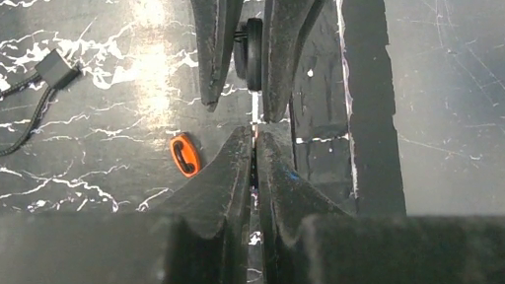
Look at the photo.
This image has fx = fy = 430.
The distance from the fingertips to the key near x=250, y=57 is 3 centimeters.
